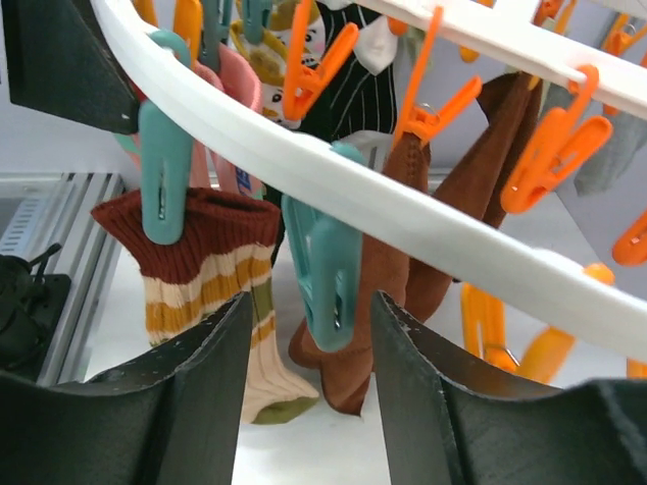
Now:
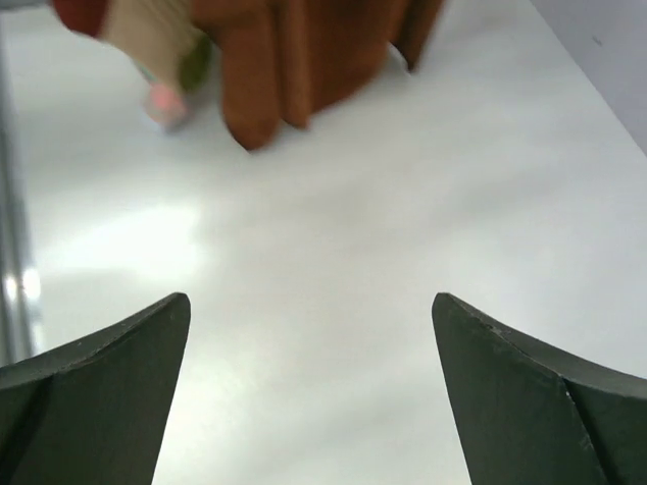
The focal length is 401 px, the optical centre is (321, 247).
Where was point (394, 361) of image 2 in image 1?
out of view
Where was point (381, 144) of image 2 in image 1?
hidden
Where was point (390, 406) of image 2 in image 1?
out of view
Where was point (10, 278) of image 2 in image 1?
hidden
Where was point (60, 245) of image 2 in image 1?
hidden
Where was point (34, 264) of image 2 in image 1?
hidden
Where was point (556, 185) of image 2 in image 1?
out of view
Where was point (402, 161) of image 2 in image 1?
hidden
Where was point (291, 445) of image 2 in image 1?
out of view
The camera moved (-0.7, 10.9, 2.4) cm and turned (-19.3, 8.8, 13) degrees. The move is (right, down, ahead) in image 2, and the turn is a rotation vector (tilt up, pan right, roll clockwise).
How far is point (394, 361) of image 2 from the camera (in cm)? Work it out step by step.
In image 1: out of view, so can't triangulate
Estimated depth ≈ 38.3 cm
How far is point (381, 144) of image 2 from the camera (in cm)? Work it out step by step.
In image 1: hidden, so can't triangulate
Estimated depth ≈ 47.1 cm
